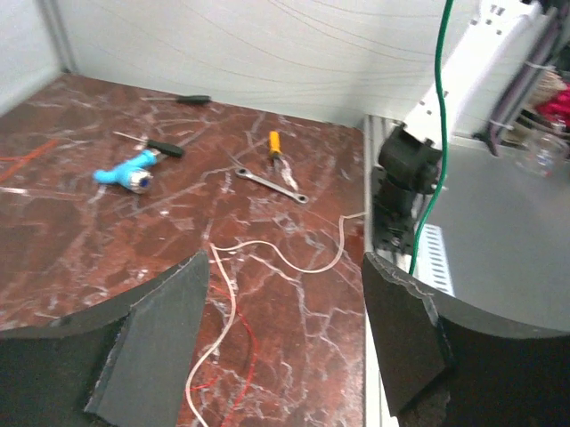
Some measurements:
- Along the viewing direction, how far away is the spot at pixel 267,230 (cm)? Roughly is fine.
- 54 cm
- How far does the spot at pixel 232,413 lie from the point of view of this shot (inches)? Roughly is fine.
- 14 in
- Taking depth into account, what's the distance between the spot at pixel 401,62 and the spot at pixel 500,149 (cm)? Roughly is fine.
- 30 cm
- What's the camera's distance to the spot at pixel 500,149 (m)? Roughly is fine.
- 0.78 m
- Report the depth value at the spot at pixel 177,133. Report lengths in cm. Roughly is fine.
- 68 cm
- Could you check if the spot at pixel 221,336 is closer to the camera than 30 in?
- yes
